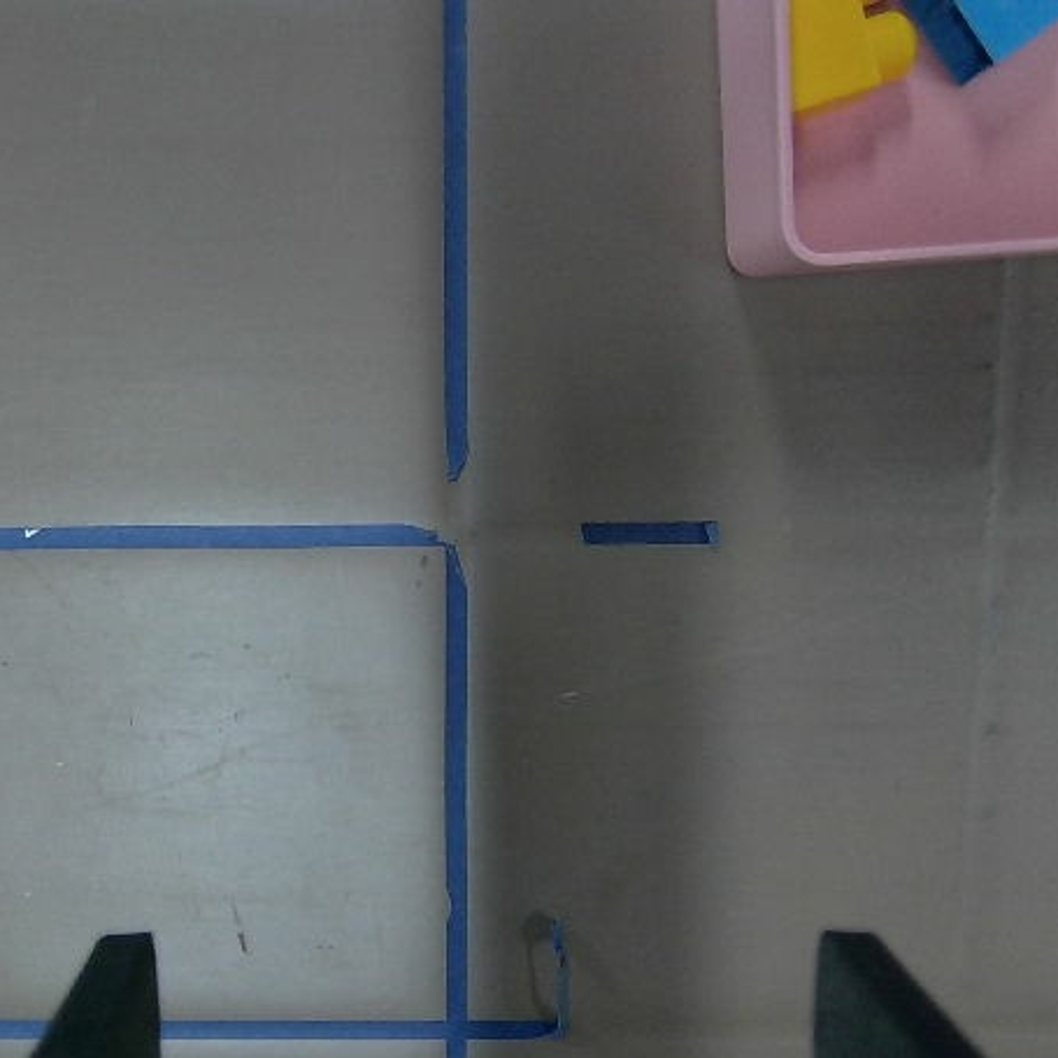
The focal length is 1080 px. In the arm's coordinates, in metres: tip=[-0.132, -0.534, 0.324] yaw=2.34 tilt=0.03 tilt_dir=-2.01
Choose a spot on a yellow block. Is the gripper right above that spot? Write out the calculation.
Yellow block: at (852, 52)
Going straight down, the gripper lands at: (450, 623)
Gap right in the picture ≈ 0.161 m
Gap up in the picture ≈ 0.231 m
Picture right, in the arm's axes = (cos(yaw), sin(yaw)) = (cos(2.34), sin(2.34)) = (-0.696, 0.718)
Picture up, in the arm's axes = (-sin(yaw), cos(yaw)) = (-0.718, -0.696)
Move = gap right · picture right + gap up · picture up = 0.161 · (-0.696, 0.718) + 0.231 · (-0.718, -0.696) = (-0.278, -0.045) m
New position = tip + move = (-0.132, -0.534) + (-0.278, -0.045) = (-0.410, -0.579) m
Length of the move = √((-0.278)² + (-0.045)²) = 0.282 m
Lined up (within 0.02 m)? 0.282 ≥ 0.02, so no
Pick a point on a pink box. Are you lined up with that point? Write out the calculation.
Pink box: at (1017, 161)
Going straight down, the gripper lands at: (450, 623)
Gap right in the picture ≈ 0.245 m
Gap up in the picture ≈ 0.196 m
Picture right, in the arm's axes = (cos(yaw), sin(yaw)) = (cos(2.34), sin(2.34)) = (-0.696, 0.718)
Picture up, in the arm's axes = (-sin(yaw), cos(yaw)) = (-0.718, -0.696)
Move = gap right · picture right + gap up · picture up = 0.245 · (-0.696, 0.718) + 0.196 · (-0.718, -0.696) = (-0.311, 0.039) m
New position = tip + move = (-0.132, -0.534) + (-0.311, 0.039) = (-0.443, -0.495) m
Length of the move = √((-0.311)² + 0.039²) = 0.313 m
Lined up (within 0.02 m)? 0.313 ≥ 0.02, so no
